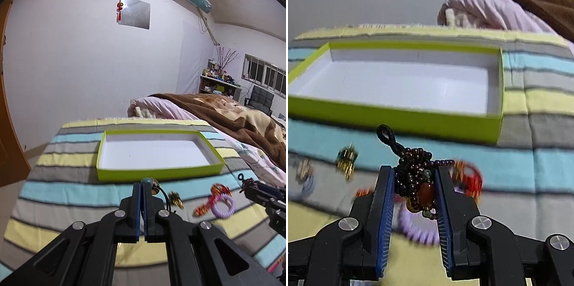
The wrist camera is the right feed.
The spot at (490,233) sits 72 millimeters from the camera.
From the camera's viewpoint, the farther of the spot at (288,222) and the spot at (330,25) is the spot at (330,25).
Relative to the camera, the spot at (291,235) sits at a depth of 182 millimeters.
